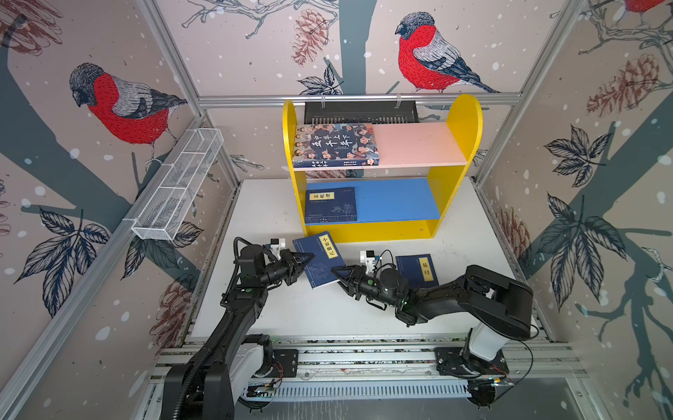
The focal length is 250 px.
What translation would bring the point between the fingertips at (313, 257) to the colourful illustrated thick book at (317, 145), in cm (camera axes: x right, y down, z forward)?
2.2, -33.5, -8.0
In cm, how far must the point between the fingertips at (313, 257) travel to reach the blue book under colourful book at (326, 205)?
20.7
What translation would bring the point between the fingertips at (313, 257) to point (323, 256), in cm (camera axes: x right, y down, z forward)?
3.2, -0.1, 0.0
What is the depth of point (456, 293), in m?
0.515
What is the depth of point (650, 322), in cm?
55.8
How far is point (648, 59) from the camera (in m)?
0.547
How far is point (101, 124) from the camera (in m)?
0.602
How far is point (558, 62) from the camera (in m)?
0.815
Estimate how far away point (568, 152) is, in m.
0.747
